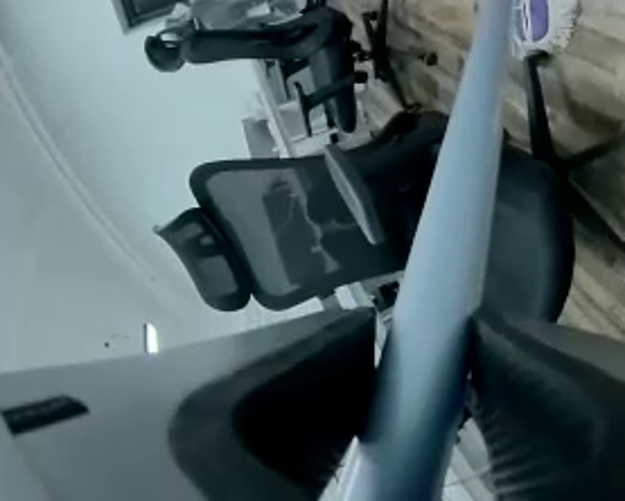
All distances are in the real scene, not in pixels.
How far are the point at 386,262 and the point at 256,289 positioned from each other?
17.19 inches

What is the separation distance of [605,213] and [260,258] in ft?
3.680

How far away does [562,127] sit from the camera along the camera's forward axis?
851 millimetres

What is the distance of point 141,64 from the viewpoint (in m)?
3.141

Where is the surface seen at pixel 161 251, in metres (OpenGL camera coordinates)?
(-1.999, -0.073, -4.699)

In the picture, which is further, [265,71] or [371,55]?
[265,71]

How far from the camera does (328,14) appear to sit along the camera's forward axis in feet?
4.472

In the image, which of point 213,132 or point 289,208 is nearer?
point 289,208

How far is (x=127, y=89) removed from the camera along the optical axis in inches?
128.59

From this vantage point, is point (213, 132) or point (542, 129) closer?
point (542, 129)

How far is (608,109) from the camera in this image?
0.646m

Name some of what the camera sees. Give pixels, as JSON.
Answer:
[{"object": "bare grey shaft", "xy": [447, 154]}]

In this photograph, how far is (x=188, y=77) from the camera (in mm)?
3345

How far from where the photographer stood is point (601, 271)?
0.984m

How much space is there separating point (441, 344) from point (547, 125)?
1020mm

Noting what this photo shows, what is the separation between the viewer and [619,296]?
943 mm

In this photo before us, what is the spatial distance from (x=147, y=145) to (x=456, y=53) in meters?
3.536

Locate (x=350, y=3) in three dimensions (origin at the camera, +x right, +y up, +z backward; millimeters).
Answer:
(190, 1813, -2104)
